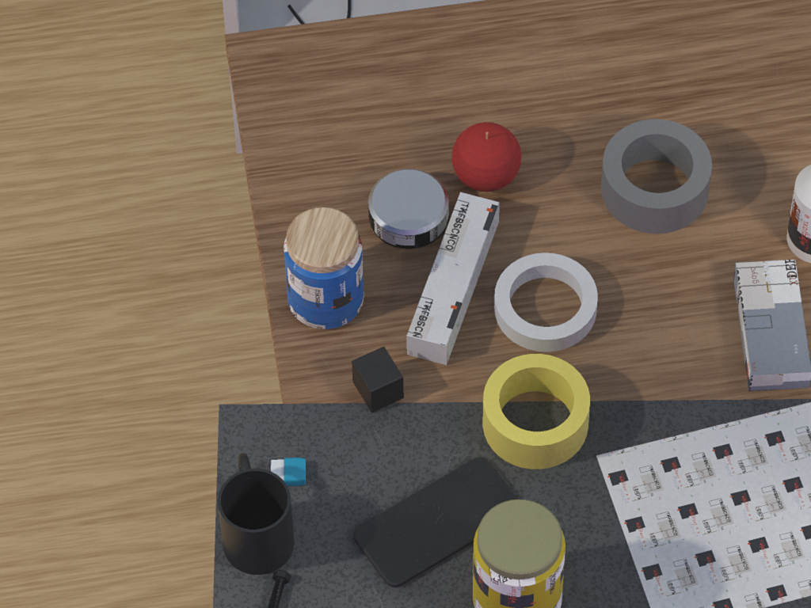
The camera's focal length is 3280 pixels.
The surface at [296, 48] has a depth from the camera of 3.61 meters.
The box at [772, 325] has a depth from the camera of 3.37 meters.
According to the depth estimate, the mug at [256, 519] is 3.29 meters from the camera.
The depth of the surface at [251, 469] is 3.22 meters.
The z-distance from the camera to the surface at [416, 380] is 3.38 meters.
